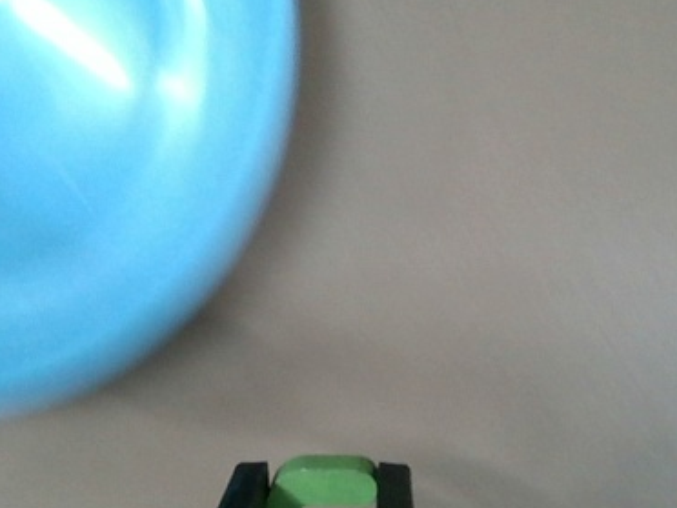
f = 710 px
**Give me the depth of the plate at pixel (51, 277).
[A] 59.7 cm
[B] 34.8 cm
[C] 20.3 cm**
[C] 20.3 cm

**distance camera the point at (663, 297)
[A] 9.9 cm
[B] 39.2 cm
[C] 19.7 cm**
[C] 19.7 cm

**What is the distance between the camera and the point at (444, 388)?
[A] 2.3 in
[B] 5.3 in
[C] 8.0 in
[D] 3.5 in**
[C] 8.0 in

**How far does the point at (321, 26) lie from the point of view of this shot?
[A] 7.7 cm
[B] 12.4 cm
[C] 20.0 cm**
[C] 20.0 cm

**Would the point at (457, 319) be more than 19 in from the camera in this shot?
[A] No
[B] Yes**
[A] No

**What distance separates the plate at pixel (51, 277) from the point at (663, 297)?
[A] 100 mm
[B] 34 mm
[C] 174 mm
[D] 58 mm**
[C] 174 mm

